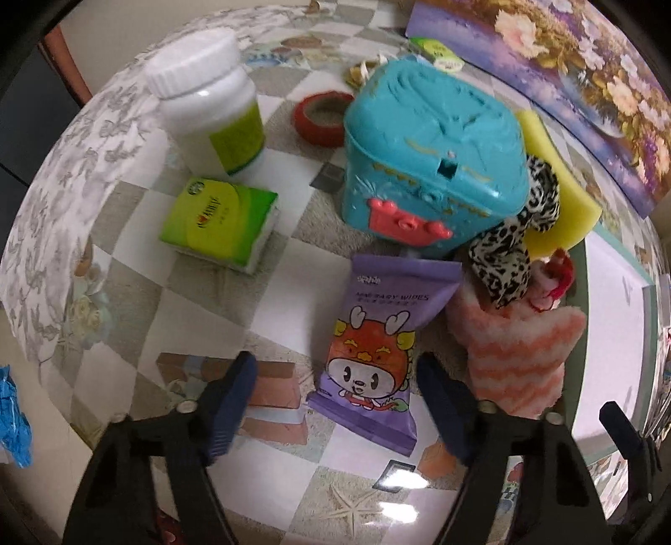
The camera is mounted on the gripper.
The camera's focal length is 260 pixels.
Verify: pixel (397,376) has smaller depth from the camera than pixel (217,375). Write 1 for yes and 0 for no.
1
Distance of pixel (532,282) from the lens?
It's about 12.2 cm away.
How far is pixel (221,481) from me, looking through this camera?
11.9 cm, roughly.
